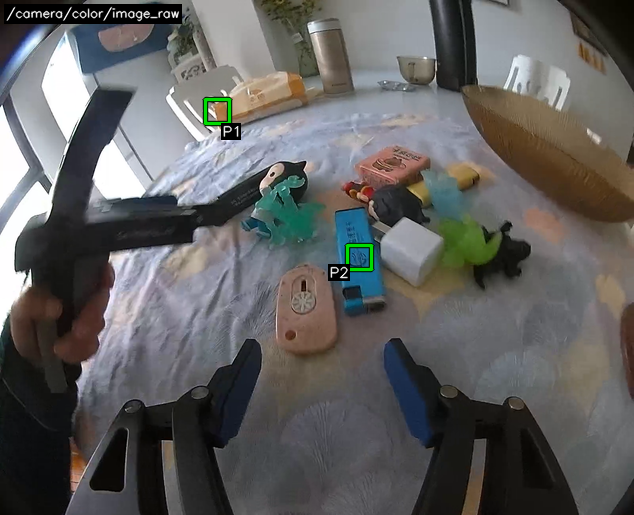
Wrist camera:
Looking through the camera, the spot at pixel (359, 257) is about 14.5cm away.
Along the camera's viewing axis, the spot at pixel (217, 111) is 37.7cm out.
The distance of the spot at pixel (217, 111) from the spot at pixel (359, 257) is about 46.5cm.
